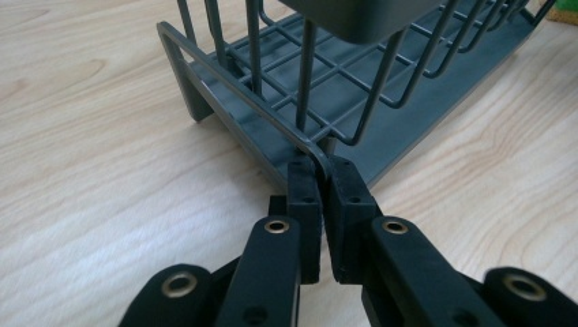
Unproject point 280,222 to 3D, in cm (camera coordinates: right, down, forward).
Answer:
(-0.2, 1.4, 7.0)

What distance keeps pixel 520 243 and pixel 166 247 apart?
0.171 m

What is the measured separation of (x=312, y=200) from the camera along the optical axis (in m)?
0.077

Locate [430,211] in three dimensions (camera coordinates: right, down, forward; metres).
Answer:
(0.073, 0.025, 0.152)

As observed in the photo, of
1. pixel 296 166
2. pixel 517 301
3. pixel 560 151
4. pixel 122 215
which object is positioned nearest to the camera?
pixel 517 301

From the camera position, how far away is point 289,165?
0.096 meters

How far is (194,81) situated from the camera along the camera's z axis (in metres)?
0.136

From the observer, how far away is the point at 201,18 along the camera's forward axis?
21.2 centimetres

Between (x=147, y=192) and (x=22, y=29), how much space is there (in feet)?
0.488

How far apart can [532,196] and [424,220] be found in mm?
68

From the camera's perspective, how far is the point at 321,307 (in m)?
0.125

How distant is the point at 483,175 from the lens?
6.56 inches

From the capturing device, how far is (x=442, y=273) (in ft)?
0.178

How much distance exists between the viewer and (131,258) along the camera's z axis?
12.7cm

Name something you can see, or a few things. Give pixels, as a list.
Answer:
- bottom frame wire [273,123]

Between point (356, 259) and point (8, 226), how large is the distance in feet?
0.487

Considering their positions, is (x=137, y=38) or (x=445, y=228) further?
(x=137, y=38)
